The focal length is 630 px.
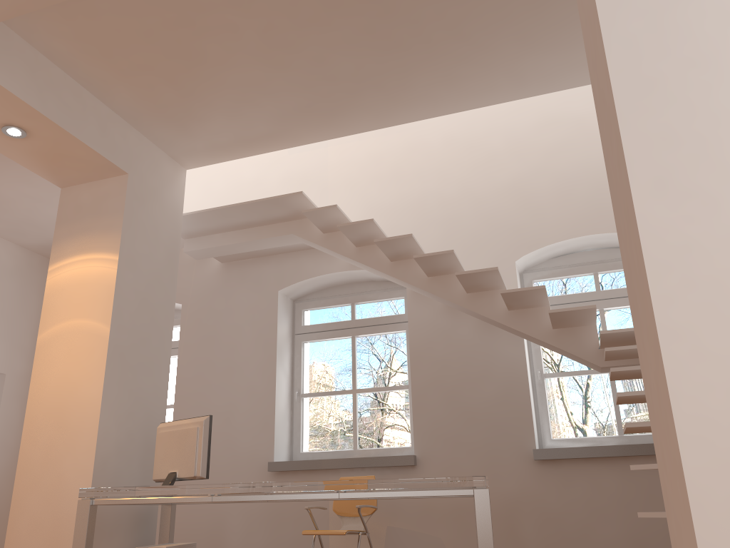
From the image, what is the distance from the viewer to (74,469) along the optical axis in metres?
4.05

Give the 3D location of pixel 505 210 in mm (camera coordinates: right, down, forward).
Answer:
(1266, -576, 5712)

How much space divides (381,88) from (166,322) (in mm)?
2413

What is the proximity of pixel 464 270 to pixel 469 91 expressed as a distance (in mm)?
1334

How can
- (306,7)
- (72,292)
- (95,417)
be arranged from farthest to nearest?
1. (72,292)
2. (95,417)
3. (306,7)

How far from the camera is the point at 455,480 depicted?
3.22 m

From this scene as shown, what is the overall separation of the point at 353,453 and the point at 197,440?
225 cm

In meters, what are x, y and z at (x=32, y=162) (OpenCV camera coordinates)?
(-2.39, -0.80, 4.54)

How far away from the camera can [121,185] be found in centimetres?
471

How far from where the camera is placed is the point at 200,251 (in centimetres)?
591

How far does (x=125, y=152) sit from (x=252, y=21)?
5.11ft

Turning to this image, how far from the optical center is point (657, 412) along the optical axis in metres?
1.47

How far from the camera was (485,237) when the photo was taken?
569 cm

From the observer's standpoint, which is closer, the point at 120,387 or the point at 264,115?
the point at 120,387

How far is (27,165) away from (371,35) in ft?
8.74

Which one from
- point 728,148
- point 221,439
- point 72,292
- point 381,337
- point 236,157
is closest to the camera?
point 728,148

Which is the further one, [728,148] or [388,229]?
[388,229]

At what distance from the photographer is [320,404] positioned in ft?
26.1

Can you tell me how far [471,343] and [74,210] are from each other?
3.36 meters

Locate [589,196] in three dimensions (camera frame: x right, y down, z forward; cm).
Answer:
(195, -67, 549)

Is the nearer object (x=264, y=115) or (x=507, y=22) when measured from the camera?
(x=507, y=22)

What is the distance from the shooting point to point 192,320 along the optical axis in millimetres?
6449

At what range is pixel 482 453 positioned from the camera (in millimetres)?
5106
